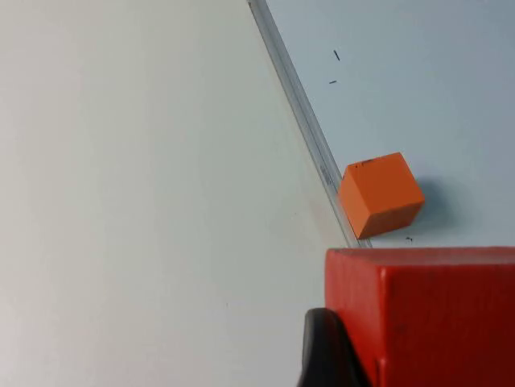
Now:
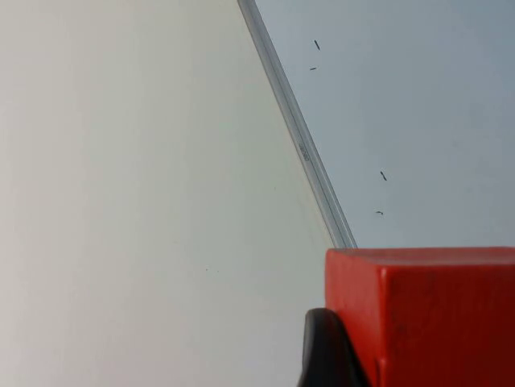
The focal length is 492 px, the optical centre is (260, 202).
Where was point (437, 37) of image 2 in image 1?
[465, 39]
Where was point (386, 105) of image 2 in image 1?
[412, 117]
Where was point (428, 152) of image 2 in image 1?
[459, 169]
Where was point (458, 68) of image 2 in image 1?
[489, 73]
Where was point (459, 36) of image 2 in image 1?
[490, 37]
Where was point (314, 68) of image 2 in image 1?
[333, 82]
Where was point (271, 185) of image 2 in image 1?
[292, 211]
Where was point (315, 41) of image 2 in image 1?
[335, 51]
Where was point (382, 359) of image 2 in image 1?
on the gripper
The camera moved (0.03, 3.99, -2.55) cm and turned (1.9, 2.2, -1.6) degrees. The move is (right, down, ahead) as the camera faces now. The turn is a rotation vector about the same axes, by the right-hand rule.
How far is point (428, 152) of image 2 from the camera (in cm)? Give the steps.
Same point in image 1: (459, 169)
Lens distortion: small
Corrected for the turn = (459, 169) rotated by (-1.9, -2.2, 1.6) degrees = (438, 191)
Shift in y = 191 − 152 = 39 px
Pixels from centre = 191 − 202 = -11 px
Depth = (focal length × move down − pixels from centre × move ahead) / shift = (492 × 3.99 − (-11) × (-2.55)) / 39 = (1963.08 − 28.05) / 39 = 1935.03 / 39 = 49.6 cm
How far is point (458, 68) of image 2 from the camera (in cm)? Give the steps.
Same point in image 1: (489, 73)
Lens distortion: small
Corrected for the turn = (489, 73) rotated by (-1.9, -2.2, 1.6) degrees = (468, 98)
Shift in y = 98 − 68 = 30 px
Pixels from centre = 98 − 202 = -104 px
Depth = (focal length × move down − pixels from centre × move ahead) / shift = (492 × 3.99 − (-104) × (-2.55)) / 30 = (1963.08 − 265.2) / 30 = 1697.88 / 30 = 56.6 cm
